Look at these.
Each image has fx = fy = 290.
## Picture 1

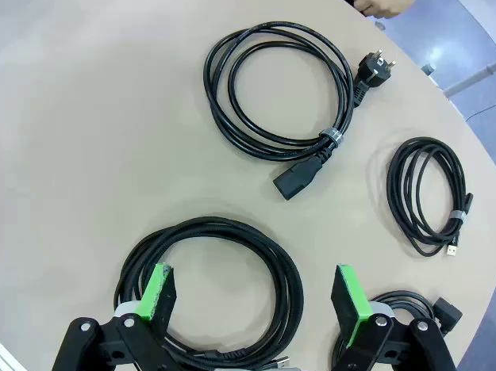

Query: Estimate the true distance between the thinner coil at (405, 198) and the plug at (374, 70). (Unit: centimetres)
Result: ~14 centimetres
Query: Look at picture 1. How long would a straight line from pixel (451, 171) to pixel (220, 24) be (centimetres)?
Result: ~33 centimetres
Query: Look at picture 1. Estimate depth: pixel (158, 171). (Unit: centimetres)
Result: ~25 centimetres
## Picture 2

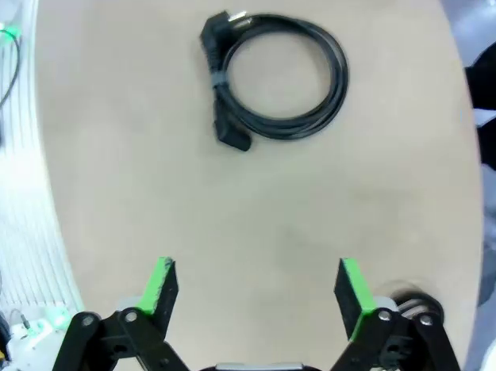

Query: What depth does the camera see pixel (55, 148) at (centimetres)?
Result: ~31 centimetres
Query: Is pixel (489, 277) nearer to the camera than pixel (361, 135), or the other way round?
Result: pixel (361, 135)
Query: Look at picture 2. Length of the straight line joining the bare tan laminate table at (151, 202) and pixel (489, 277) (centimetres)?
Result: ~126 centimetres
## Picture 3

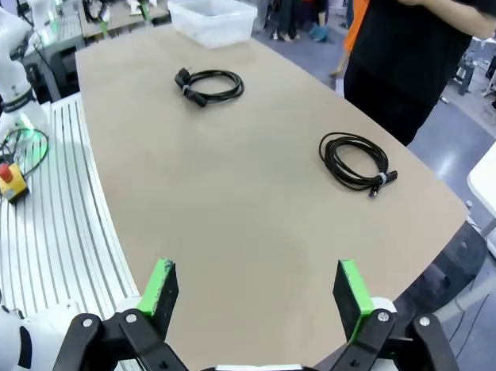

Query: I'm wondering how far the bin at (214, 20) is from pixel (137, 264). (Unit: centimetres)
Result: ~71 centimetres
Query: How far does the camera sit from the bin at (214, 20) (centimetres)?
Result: ~75 centimetres
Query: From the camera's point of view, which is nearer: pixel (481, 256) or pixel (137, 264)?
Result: pixel (137, 264)
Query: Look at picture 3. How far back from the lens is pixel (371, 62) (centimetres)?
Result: ~75 centimetres
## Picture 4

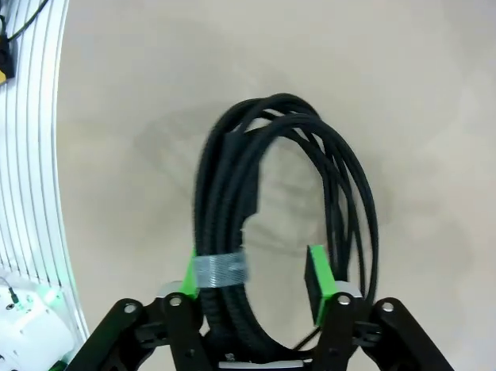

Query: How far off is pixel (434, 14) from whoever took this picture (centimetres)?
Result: ~16 centimetres
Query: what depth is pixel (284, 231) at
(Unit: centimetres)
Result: ~21 centimetres
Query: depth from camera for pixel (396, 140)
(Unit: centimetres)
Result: ~19 centimetres
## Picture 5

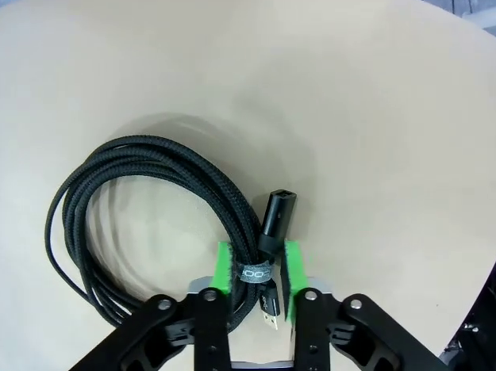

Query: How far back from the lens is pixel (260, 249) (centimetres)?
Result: ~14 centimetres
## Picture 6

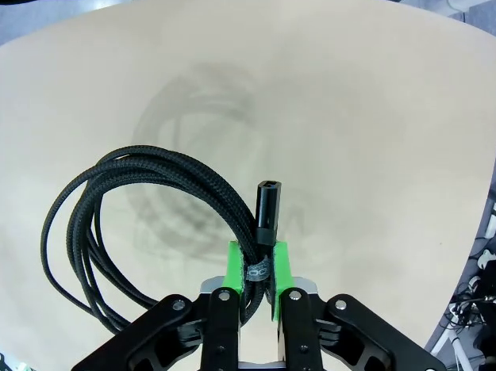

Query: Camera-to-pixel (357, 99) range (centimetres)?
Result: ~18 centimetres
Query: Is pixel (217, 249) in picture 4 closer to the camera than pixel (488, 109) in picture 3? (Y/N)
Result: Y
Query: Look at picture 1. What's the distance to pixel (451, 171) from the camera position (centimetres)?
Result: ~30 centimetres
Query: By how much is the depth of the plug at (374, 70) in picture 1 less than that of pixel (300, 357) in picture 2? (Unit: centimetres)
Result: 7 centimetres
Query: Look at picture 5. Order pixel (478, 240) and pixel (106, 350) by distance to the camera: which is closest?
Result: pixel (106, 350)
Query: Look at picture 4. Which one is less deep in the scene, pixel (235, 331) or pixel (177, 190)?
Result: pixel (235, 331)
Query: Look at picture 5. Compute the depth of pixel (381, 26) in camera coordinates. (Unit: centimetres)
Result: ~12 centimetres
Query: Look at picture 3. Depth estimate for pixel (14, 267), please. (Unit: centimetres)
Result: ~49 centimetres
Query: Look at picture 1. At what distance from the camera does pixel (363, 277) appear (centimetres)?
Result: ~27 centimetres
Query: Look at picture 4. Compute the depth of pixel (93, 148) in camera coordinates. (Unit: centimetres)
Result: ~20 centimetres
